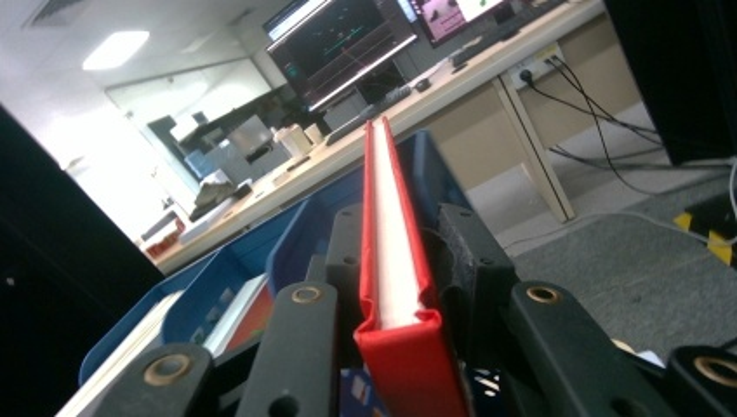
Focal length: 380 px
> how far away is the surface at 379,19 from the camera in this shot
approximately 1.58 meters
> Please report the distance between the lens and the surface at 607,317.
approximately 1.06 meters
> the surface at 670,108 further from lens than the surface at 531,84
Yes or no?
no
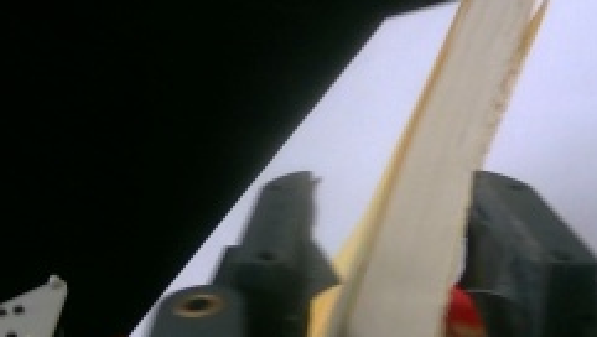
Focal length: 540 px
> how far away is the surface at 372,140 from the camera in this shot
approximately 0.45 meters
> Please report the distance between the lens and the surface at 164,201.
approximately 1.23 meters
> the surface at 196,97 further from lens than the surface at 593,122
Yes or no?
yes
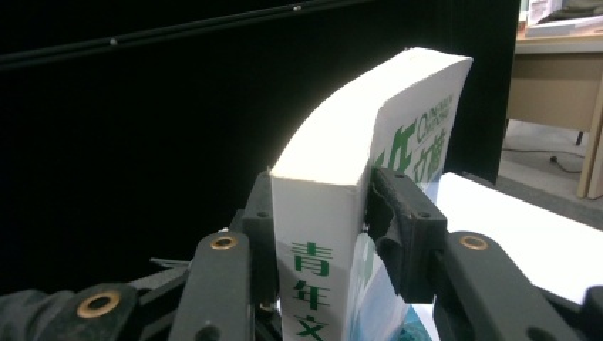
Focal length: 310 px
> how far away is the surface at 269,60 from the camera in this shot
approximately 1.13 meters
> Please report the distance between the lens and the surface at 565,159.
approximately 1.77 meters
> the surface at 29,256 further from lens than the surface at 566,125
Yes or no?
no
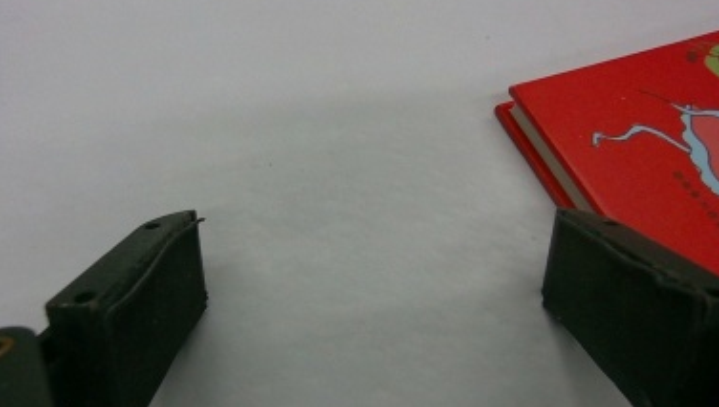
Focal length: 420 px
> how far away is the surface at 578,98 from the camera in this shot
approximately 0.12 meters
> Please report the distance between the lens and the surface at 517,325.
approximately 0.10 meters
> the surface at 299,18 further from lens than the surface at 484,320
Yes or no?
yes
